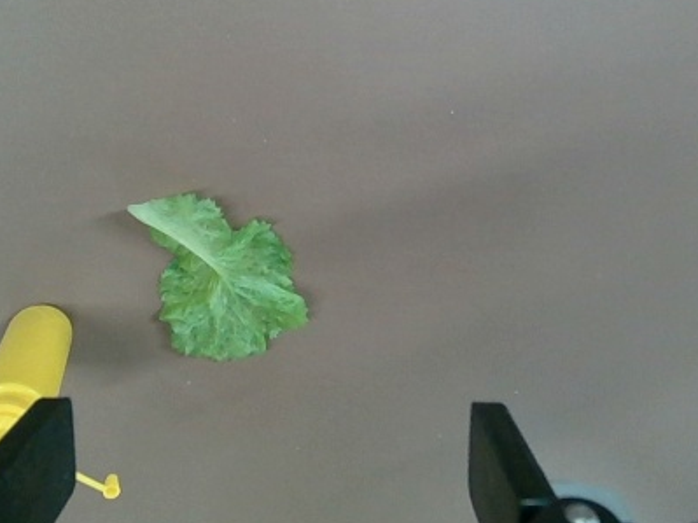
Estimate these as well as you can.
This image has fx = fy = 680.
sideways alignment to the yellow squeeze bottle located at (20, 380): Left by 0.169 metres
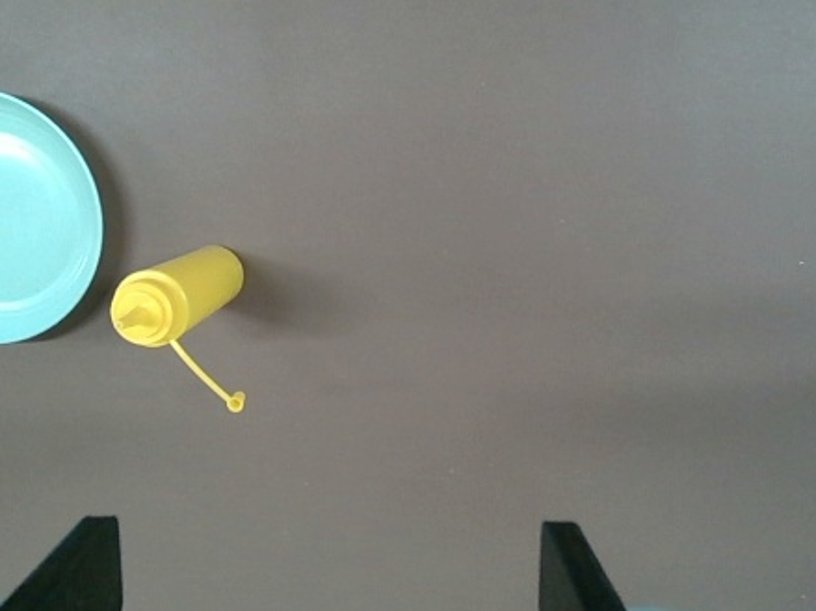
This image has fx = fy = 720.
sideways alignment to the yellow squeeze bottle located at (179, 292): Left by 0.111 metres
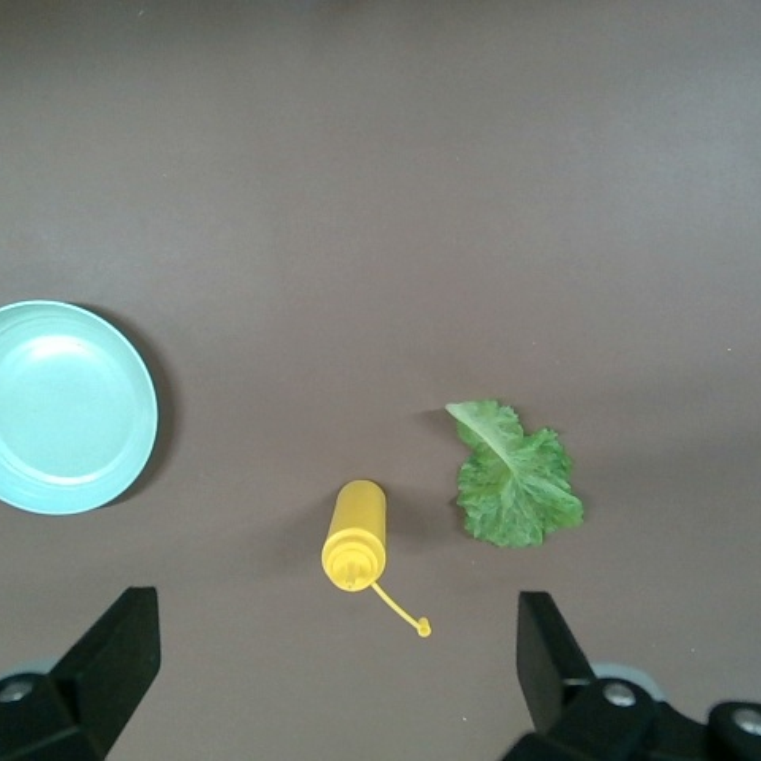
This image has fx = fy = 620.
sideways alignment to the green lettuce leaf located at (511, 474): Right by 0.132 metres
